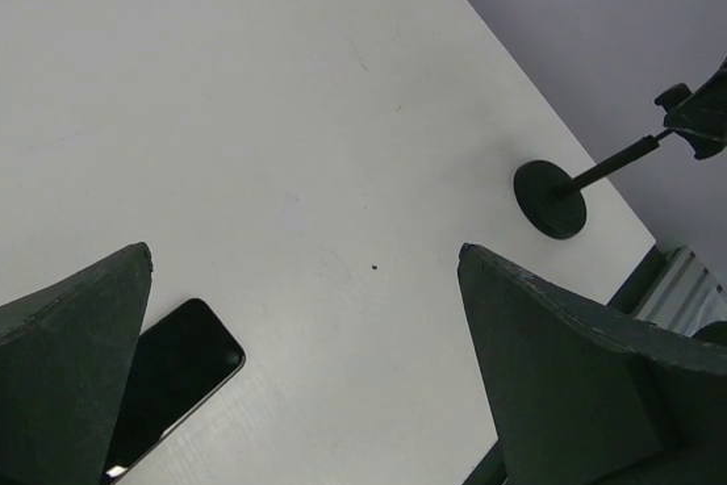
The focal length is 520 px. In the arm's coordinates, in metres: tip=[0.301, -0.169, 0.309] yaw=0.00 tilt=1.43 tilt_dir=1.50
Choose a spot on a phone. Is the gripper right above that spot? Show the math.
Phone: pixel (188, 355)
Spot straight below the gripper: (143, 398)
Error right in the image ≈ 0.030 m
Error up in the image ≈ 0.034 m
Image right, in the arm's axes = (cos(yaw), sin(yaw)) = (cos(0.00), sin(0.00)) = (1.000, 0.000)
Image up, in the arm's axes = (-sin(yaw), cos(yaw)) = (0.000, 1.000)
Move = error right * image right + error up * image up = 0.030 * (1.000, 0.000) + 0.034 * (0.000, 1.000) = (0.030, 0.034) m
Goal = tip + move = (0.301, -0.169) + (0.030, 0.034) = (0.331, -0.135) m
Distance to move = sqrt(0.030^2 + 0.034^2) = 0.045 m
Lined up (within 0.02 m)? 0.045 >= 0.02, so no
